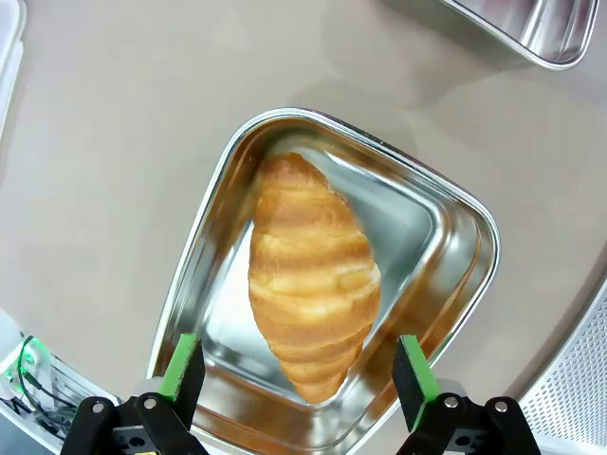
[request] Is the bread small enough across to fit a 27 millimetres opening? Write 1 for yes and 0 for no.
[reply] 0
